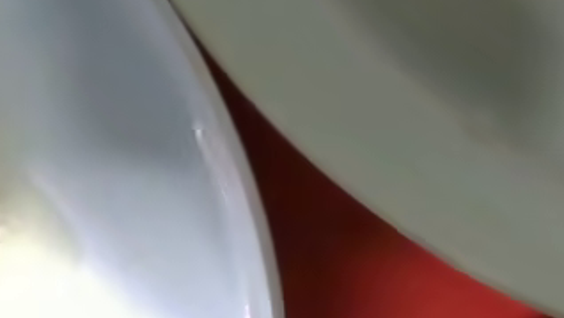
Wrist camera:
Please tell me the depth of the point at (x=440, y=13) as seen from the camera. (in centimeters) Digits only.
7.7
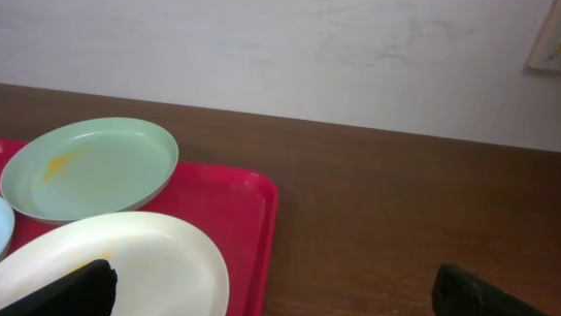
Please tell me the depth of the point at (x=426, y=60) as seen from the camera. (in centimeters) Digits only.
55.1
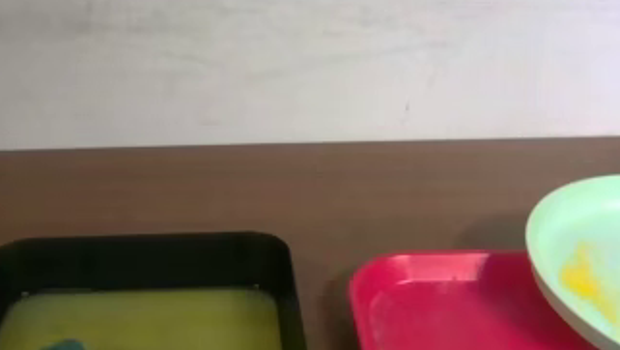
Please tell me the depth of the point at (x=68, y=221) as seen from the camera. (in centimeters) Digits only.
48.3
